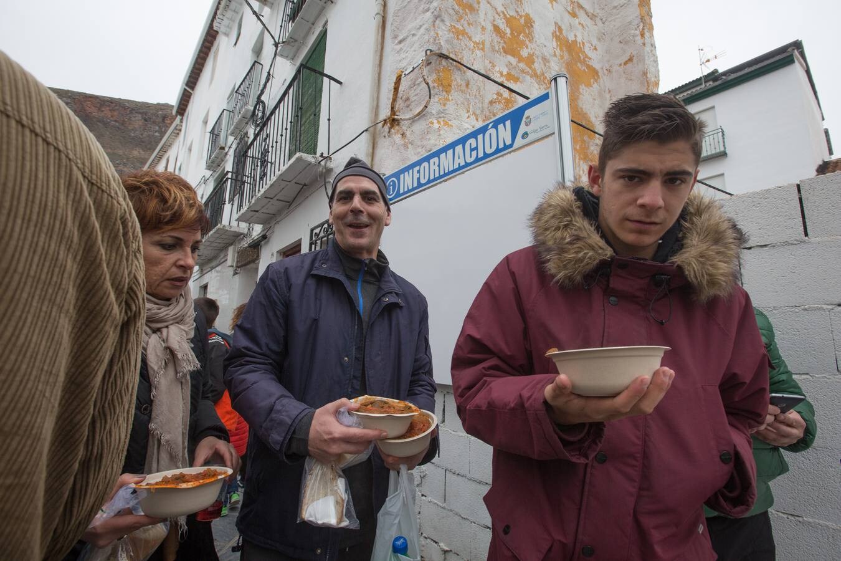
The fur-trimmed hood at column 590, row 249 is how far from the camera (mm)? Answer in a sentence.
The distance between the lens and the fur-trimmed hood at column 590, row 249 is 961 mm.
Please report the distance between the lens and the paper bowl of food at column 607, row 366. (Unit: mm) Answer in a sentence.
The distance between the lens and the paper bowl of food at column 607, row 366 is 748 mm.
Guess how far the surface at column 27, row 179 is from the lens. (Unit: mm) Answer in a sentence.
From the viewpoint of this photo, the surface at column 27, row 179 is 415 mm away.
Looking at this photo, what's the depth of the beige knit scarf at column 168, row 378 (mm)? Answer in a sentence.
The camera sees the beige knit scarf at column 168, row 378 at a depth of 1154 mm.
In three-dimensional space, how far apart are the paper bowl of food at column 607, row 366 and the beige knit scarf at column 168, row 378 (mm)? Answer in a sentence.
The vector from the paper bowl of food at column 607, row 366 to the beige knit scarf at column 168, row 378 has a length of 985 mm.
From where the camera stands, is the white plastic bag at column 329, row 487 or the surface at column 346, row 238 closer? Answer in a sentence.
Of the white plastic bag at column 329, row 487 and the surface at column 346, row 238, the one in front from the camera's view is the white plastic bag at column 329, row 487.
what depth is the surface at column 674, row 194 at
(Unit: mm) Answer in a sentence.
The distance between the camera and the surface at column 674, row 194 comes out to 988 mm.
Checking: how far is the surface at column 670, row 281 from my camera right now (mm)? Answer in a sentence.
The surface at column 670, row 281 sits 981 mm from the camera.
